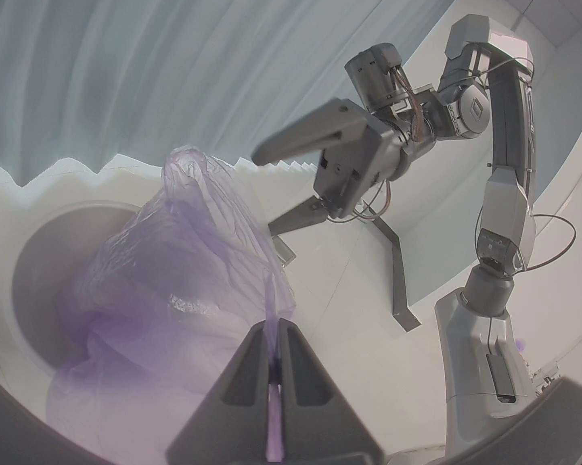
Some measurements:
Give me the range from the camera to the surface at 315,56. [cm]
Approximately 72.2 centimeters
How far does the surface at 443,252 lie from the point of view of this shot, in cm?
Approximately 111.6 centimeters
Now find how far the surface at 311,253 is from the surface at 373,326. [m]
Approximately 0.425 meters
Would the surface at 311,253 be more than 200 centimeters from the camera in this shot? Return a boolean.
False
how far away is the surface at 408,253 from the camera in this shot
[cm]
Approximately 151.5 centimeters
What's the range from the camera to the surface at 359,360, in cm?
Approximately 67.1 centimeters
